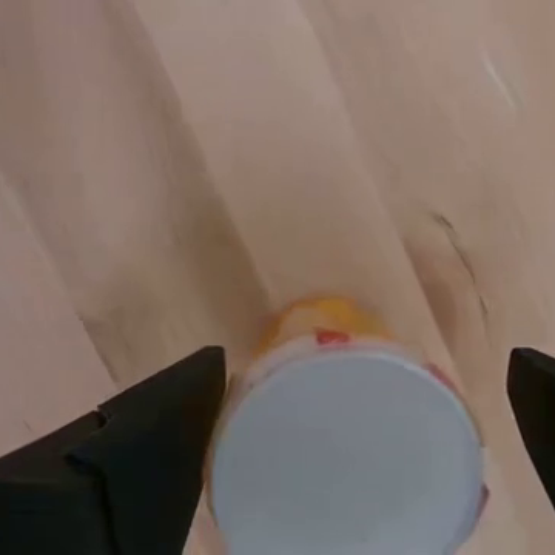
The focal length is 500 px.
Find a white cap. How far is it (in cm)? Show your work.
Location: (346, 461)
Edge pixels: (215, 451), (480, 451)
Size in the image = 480 − 215 = 265 px
Physical size ≈ 4.8 cm
Distance = focal length × physical size ÷ size in the image = 500 × 4.8 ÷ 265 = 9.1 cm
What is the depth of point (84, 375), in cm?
14.7
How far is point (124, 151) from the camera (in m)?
0.139
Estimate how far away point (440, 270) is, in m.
0.150
